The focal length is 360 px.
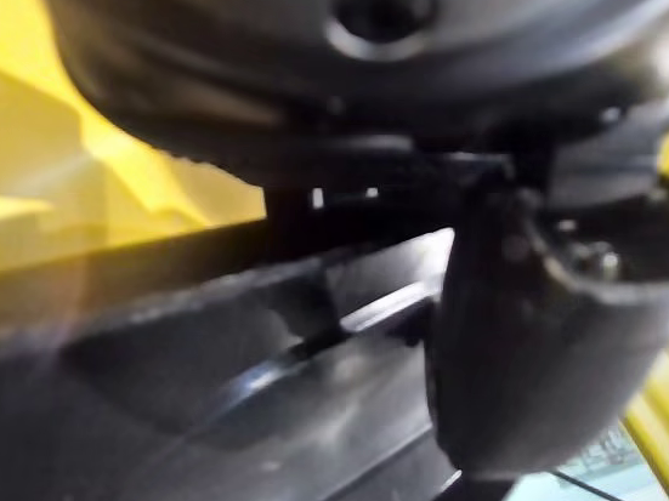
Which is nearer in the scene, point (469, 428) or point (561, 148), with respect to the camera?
point (561, 148)

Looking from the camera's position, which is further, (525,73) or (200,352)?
(200,352)

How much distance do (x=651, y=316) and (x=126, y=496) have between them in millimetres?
90

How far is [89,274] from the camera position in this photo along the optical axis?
68 millimetres

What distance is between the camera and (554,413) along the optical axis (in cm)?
5.8

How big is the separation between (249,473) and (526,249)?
0.240 ft

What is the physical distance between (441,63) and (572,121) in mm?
20

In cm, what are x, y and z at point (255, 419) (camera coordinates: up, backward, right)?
(-3.5, -7.5, -1.6)

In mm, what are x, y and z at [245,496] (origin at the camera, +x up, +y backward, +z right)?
(-55, -80, -20)

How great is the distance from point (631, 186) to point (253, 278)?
6.2cm

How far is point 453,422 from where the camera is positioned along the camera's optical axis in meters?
0.07

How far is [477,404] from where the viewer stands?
6.7 cm

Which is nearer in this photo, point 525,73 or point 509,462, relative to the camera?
point 525,73

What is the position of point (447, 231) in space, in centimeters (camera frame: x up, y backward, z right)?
(0.4, -7.9, 2.5)

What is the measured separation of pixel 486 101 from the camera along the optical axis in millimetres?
44

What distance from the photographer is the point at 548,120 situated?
0.05 meters

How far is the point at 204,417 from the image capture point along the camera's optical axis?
0.07 meters

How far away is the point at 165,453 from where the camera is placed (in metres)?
0.07

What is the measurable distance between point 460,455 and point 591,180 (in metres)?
0.06

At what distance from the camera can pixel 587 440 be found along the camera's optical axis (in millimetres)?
62

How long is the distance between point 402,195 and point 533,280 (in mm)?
39
